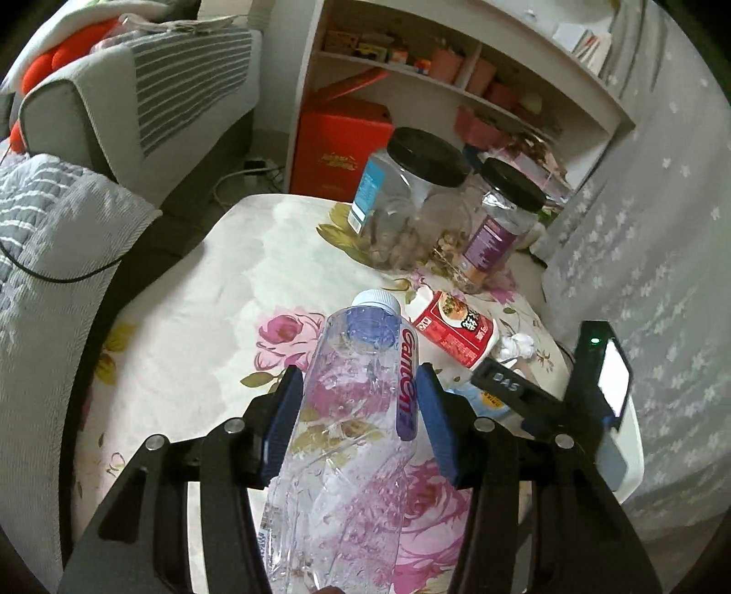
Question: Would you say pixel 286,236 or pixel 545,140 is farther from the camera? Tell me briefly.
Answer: Pixel 545,140 is further away.

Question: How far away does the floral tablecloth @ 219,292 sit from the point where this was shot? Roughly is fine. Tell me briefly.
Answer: Somewhere near 282 mm.

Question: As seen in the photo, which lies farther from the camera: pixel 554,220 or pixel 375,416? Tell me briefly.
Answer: Pixel 554,220 is the more distant one.

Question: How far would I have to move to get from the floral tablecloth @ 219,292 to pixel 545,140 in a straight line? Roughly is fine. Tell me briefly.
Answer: It's about 1252 mm.

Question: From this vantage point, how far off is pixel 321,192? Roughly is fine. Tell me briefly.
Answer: About 825 mm.

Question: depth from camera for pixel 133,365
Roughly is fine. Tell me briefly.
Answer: Looks like 206 mm.

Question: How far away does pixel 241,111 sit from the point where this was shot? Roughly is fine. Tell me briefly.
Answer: Pixel 241,111 sits about 638 mm away.

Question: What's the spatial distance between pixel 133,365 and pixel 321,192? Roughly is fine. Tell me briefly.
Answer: 748 mm or so.

